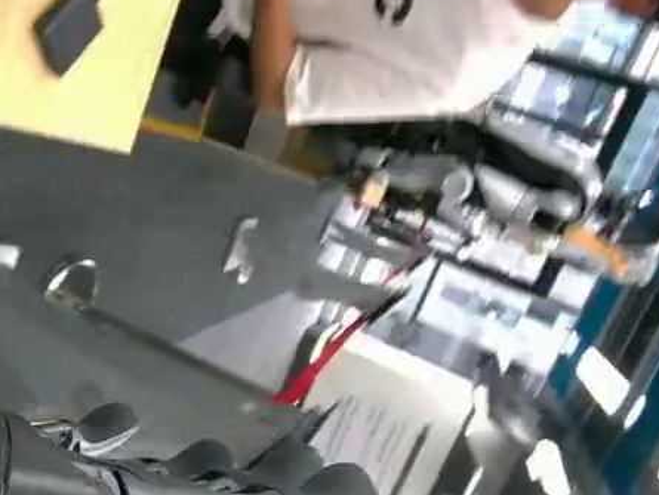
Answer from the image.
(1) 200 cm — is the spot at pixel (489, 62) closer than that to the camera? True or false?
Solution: True
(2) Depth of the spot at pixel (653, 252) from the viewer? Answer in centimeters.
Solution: 201.4 cm
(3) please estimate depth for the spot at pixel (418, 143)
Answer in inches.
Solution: 73.3 in
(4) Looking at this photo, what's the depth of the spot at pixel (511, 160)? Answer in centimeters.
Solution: 186.8 cm
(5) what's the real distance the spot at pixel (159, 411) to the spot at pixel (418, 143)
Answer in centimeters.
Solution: 103.7 cm
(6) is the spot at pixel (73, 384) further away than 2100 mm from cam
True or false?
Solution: False
